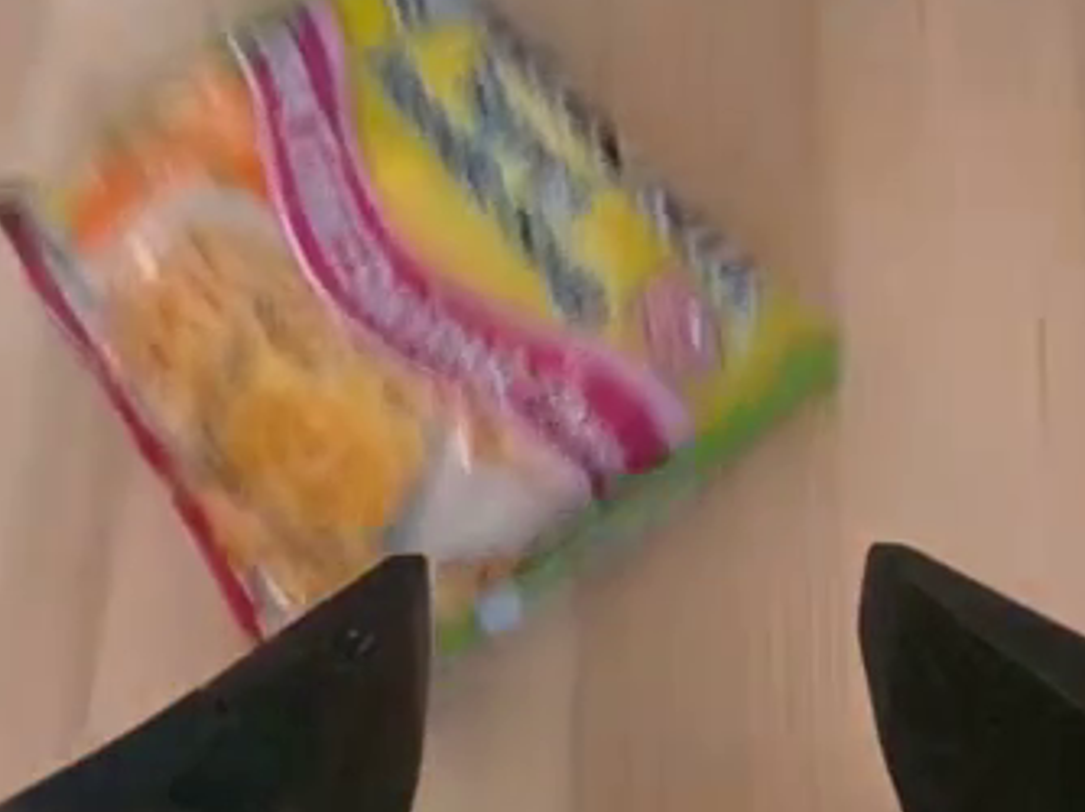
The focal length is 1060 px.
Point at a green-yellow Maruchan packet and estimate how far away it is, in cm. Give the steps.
Position in the image: (443, 349)
Opposite edges: (162, 473), (615, 147)
Size in the image = √((615 - 162)² + (473 - 147)²) = 558 px
Physical size ≈ 9.9 cm
Distance from the camera = focal length × physical size / size in the image = 1060 × 9.9 / 558 = 18.8 cm
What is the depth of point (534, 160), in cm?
18.8
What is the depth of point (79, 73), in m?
0.267
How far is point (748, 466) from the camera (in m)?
0.197
